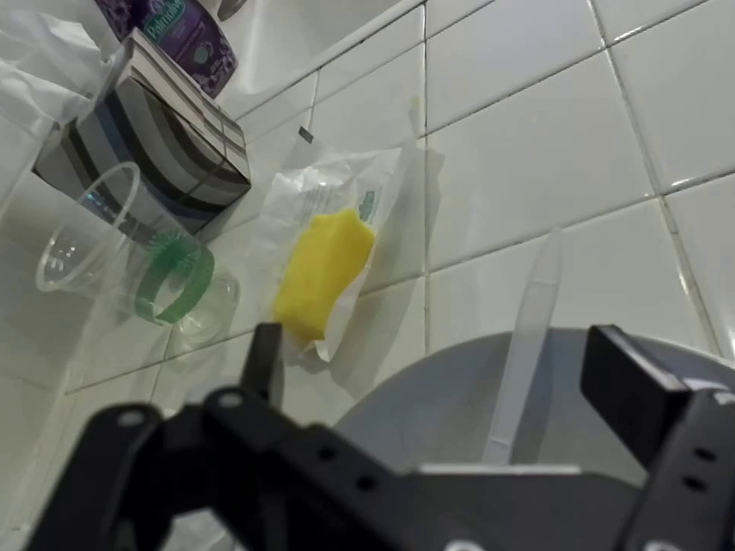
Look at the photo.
**Question:** Point to a plate, then give the depth in cm.
**Answer:** <428, 406>, 24.6 centimetres

**Question:** how far the striped tissue box at pixel <168, 145> from the spot at pixel <568, 123>
[cm]
**Answer:** 29.1 centimetres

**Question:** Which has more distance from the camera: the butter or the spot at pixel <613, 474>?
**Answer:** the butter

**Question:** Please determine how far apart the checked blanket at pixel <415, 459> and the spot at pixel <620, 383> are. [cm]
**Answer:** The camera can't see the checked blanket from here.

